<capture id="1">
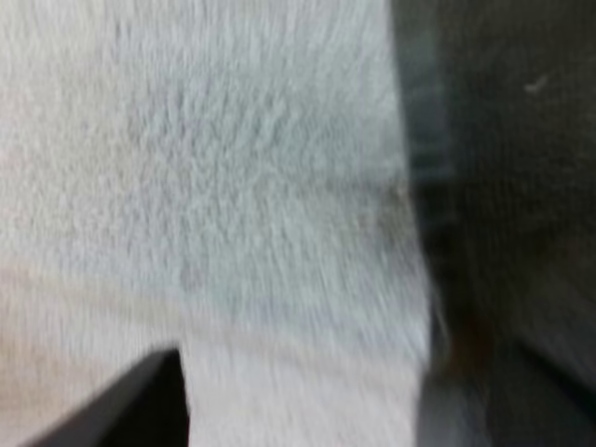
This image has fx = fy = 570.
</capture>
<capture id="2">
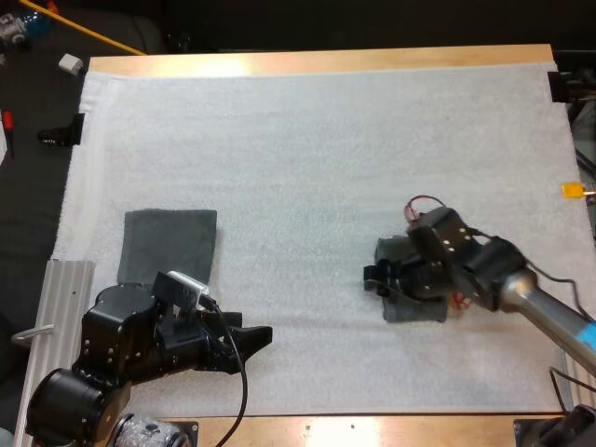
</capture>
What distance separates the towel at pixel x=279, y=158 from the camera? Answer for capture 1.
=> about 0.200 m
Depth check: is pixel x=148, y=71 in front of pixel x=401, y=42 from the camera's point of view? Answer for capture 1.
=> no
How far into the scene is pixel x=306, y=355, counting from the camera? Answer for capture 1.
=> about 0.220 m
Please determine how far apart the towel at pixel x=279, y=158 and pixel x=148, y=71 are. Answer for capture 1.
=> about 0.064 m
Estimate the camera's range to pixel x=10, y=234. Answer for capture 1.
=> about 0.290 m
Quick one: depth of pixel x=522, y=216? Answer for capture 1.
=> about 0.166 m
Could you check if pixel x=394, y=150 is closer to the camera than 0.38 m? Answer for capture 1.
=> yes
